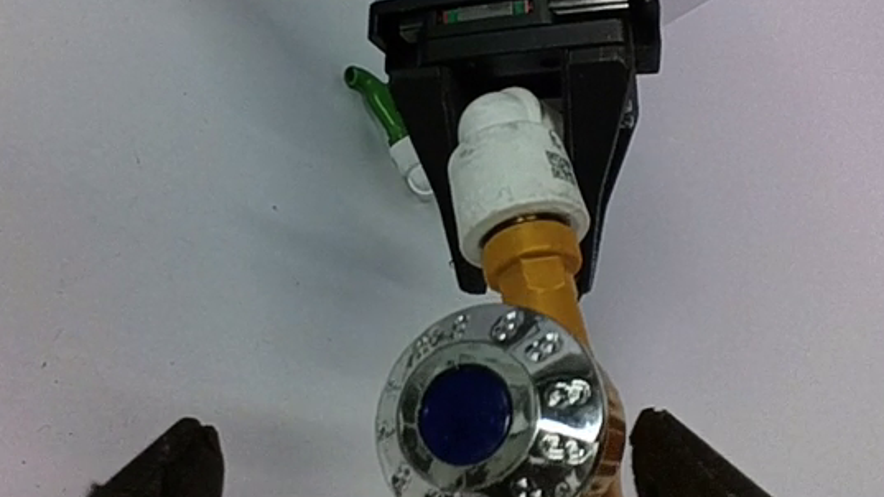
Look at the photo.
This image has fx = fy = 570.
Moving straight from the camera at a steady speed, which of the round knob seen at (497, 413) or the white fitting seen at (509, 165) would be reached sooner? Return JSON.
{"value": "the round knob"}
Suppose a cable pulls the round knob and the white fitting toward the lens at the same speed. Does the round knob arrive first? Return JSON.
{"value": "yes"}
